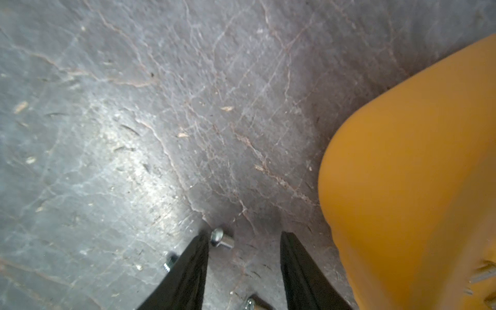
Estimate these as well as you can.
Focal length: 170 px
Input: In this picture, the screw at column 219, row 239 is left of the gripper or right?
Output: left
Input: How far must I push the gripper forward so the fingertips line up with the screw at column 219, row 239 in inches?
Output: about 0.2 inches
